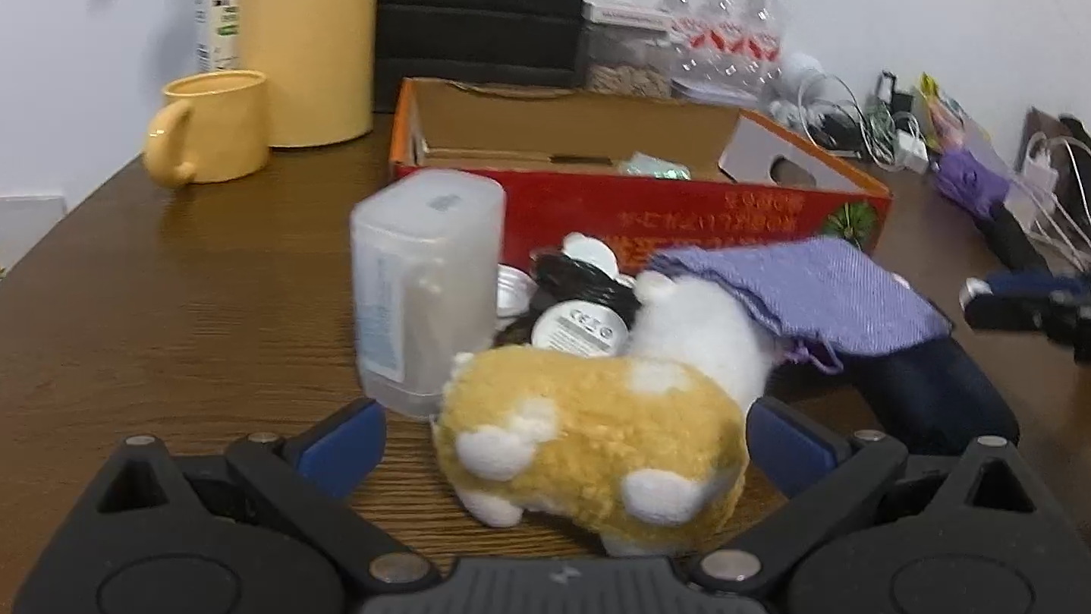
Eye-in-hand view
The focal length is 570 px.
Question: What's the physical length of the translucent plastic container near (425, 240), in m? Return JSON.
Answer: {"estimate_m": 0.100}

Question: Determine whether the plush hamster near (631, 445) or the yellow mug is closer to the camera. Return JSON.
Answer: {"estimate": "plush hamster"}

